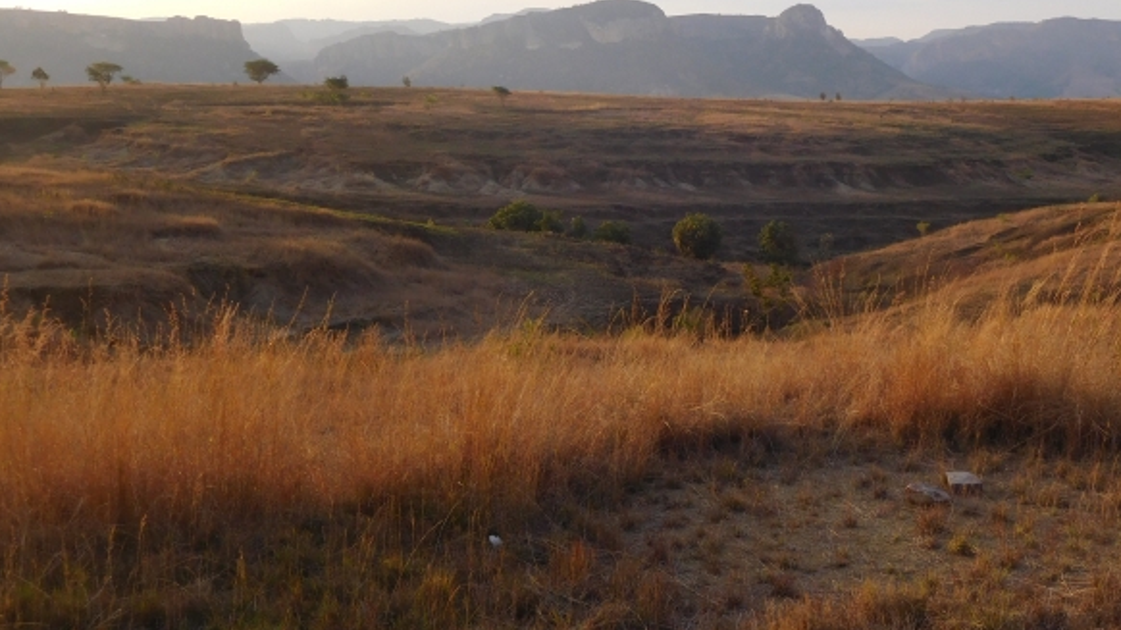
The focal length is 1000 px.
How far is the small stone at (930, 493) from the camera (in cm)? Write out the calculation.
Edge pixels: (904, 489), (951, 500)
Physical size ≈ 22.8 cm
Size in the image = √((951 - 904)² + (500 - 489)²) = 48 px
Distance = focal length × physical size / size in the image = 1000 × 22.8 / 48 = 475.0 cm
